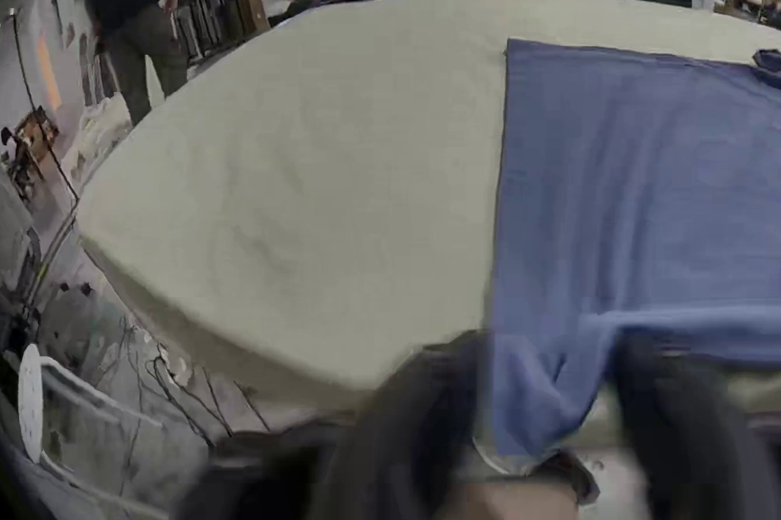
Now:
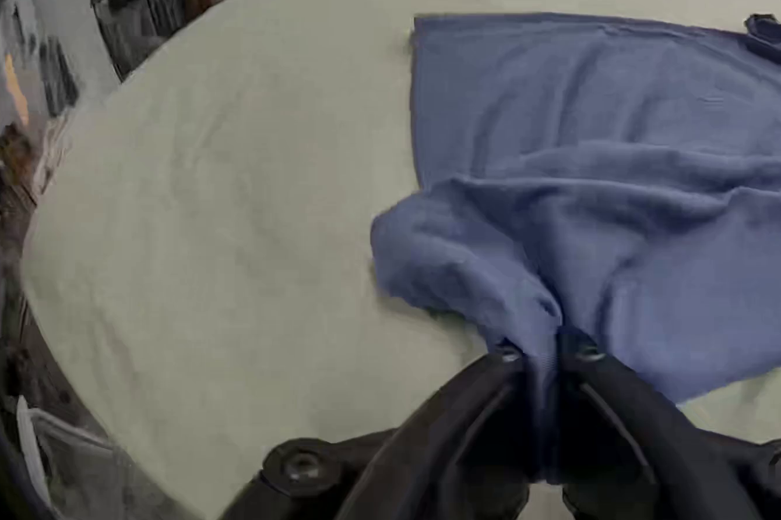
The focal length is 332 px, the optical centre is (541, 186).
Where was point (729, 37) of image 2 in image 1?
[739, 68]
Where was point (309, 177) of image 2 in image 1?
[454, 136]
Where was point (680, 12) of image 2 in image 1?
[702, 48]
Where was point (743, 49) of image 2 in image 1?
[750, 77]
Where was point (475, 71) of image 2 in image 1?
[560, 83]
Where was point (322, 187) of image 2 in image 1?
[467, 142]
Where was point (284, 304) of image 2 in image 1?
[451, 205]
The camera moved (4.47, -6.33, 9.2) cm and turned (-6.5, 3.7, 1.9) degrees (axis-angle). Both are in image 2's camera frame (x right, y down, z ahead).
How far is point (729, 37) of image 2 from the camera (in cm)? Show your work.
In image 1: (739, 68)
Lens distortion: too large to triangulate
Depth: about 35.3 cm
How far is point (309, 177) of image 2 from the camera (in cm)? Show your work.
In image 1: (454, 136)
Lens distortion: too large to triangulate
Depth: about 16.4 cm
